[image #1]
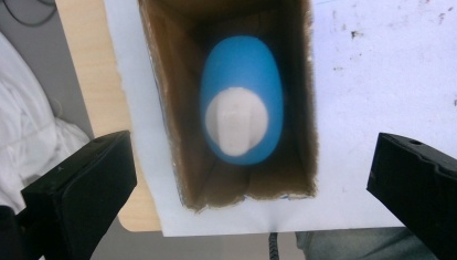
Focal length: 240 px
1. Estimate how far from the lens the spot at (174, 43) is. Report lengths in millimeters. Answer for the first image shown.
183mm
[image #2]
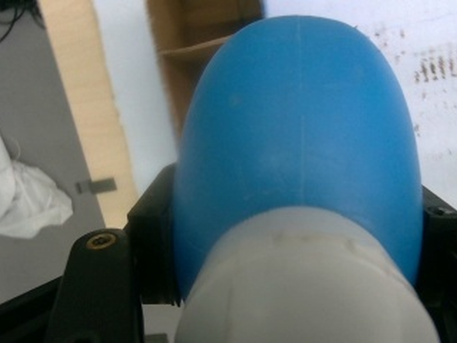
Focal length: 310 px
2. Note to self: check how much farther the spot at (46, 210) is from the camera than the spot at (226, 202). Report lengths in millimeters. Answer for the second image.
1187mm
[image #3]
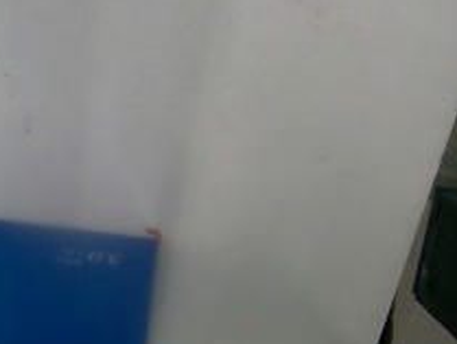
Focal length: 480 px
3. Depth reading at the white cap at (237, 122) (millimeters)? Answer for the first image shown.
115mm
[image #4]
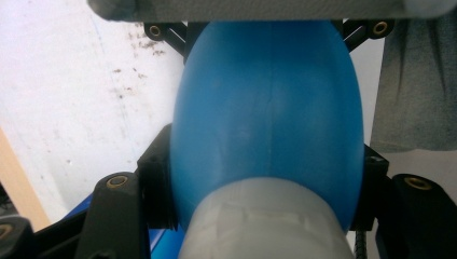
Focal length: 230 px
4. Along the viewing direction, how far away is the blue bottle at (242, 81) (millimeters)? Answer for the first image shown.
131mm
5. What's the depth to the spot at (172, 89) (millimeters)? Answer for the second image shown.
293mm
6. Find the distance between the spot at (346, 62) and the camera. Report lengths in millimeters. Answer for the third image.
253mm
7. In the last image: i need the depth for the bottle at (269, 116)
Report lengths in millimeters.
64mm
